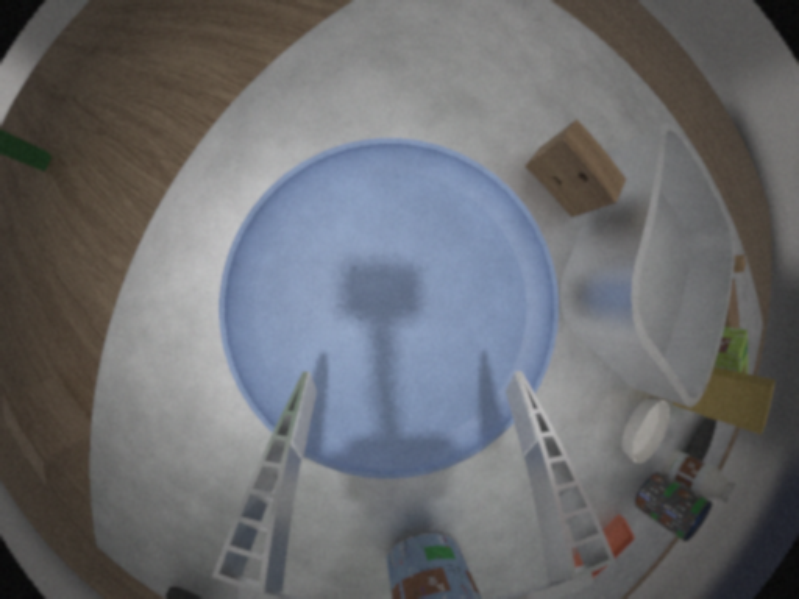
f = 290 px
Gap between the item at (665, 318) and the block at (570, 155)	1.1cm
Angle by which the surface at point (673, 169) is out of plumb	0 degrees
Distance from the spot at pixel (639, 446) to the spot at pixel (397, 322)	35.2cm
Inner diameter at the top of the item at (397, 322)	23.7cm
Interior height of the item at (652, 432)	1.7cm
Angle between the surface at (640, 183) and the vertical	0 degrees
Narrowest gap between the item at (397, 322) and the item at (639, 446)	17.7cm
